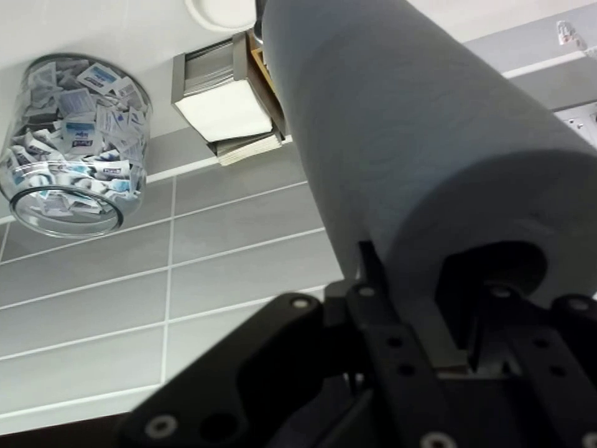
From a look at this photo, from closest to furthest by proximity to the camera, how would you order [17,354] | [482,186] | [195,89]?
[482,186] < [195,89] < [17,354]

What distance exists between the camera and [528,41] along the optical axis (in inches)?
31.27

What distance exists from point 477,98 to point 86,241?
3.064 ft

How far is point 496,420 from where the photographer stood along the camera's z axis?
83 millimetres

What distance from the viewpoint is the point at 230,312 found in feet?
2.542

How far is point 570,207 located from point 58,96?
78.4 centimetres

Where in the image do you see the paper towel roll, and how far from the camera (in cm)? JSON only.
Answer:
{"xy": [419, 105], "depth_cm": 15.2}

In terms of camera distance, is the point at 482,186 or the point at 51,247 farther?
the point at 51,247

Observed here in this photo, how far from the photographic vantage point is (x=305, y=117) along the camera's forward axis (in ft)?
0.690

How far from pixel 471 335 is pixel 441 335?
0.109 ft

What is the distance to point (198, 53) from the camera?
799 mm

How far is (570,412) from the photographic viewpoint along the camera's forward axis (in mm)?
73

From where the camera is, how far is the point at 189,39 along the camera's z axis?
30.86 inches

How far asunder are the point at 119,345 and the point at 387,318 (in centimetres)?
80.2

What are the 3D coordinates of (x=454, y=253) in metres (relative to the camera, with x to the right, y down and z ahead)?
(0.050, 0.009, 0.143)

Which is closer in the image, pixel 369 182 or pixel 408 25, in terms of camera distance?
pixel 369 182

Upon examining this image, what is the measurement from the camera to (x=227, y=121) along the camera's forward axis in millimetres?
809

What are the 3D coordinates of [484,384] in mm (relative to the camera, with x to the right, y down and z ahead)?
(39, 33, 92)
